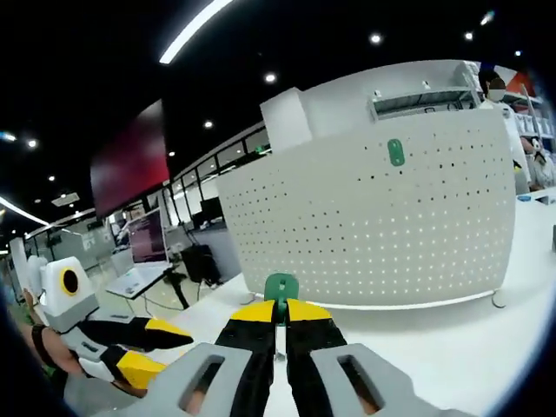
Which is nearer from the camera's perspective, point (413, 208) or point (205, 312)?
point (413, 208)

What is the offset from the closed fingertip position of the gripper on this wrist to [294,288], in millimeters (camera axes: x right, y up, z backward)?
(-2, 0, -2)

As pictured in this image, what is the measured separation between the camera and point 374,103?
161.7cm

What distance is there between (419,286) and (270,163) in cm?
40.5

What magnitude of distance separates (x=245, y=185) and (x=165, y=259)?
1.664 feet

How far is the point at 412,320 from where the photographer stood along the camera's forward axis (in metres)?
0.25

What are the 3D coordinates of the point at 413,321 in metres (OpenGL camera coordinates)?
(0.261, -0.210, -0.246)

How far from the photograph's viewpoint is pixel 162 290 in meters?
2.37

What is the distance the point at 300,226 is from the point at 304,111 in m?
2.56

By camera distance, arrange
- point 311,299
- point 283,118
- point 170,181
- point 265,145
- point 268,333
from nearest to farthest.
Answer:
point 268,333 → point 311,299 → point 170,181 → point 283,118 → point 265,145

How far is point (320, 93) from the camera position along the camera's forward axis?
2.40m

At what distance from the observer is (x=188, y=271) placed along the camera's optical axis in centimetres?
252.6

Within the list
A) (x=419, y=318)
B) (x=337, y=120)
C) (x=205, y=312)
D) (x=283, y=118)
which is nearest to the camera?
(x=419, y=318)

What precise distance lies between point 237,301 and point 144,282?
15.08 inches

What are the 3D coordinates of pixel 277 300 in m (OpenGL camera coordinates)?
(-0.003, -0.062, -0.123)

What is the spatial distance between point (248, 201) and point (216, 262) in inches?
90.36

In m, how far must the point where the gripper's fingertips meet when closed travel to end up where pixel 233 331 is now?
0.07

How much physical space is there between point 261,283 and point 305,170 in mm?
337

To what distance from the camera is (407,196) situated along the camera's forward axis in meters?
0.25

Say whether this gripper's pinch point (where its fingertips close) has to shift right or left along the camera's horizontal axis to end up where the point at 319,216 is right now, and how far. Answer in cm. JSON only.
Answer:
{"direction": "right", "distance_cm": 6.3}

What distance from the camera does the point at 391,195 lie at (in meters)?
0.27

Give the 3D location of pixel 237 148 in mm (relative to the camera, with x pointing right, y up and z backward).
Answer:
(-1022, 1568, -4037)

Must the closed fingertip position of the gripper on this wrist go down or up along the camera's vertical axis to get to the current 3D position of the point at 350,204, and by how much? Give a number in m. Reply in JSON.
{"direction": "up", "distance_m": 0.074}

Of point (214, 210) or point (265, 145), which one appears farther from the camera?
point (265, 145)

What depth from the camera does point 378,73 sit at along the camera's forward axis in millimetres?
1821

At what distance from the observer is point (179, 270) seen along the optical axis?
10.637 feet

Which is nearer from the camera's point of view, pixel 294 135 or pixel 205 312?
pixel 205 312
